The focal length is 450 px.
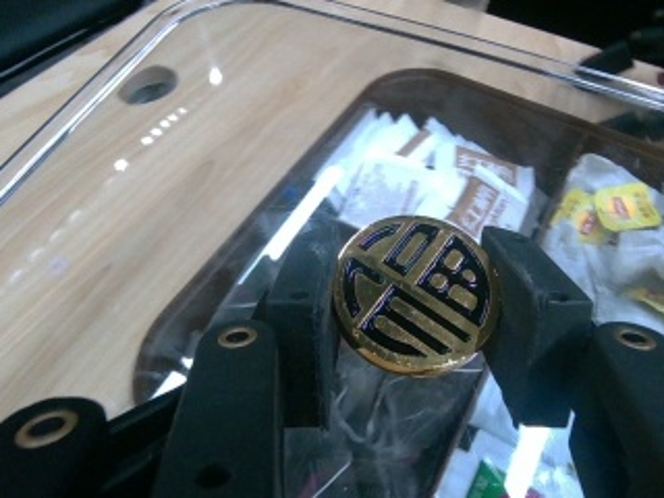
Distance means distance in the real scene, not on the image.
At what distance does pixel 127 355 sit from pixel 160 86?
23.1 cm

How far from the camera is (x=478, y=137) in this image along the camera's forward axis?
0.299m

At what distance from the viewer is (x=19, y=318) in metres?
0.266

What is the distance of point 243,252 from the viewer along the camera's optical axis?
0.702 ft

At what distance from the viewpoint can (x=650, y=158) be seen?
0.239 metres

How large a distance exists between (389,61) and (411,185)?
176 millimetres

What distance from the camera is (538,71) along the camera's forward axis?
37.0cm

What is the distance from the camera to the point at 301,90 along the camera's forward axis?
369 millimetres

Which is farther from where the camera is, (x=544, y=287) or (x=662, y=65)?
(x=662, y=65)

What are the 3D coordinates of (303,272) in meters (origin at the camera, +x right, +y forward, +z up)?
(-0.005, 0.086, -0.004)

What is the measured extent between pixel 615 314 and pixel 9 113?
17.17 inches

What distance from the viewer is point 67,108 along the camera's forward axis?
365 millimetres

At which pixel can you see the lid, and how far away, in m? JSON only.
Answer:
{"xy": [135, 208], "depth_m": 0.307}

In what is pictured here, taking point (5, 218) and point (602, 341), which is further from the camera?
point (5, 218)

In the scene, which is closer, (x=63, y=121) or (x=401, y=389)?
(x=401, y=389)

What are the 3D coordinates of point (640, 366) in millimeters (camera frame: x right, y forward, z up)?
(44, 61, -17)

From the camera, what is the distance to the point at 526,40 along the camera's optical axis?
0.399 metres

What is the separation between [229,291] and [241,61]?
0.255 m

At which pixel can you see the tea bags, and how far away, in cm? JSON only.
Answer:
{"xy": [642, 208], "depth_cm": 23.6}
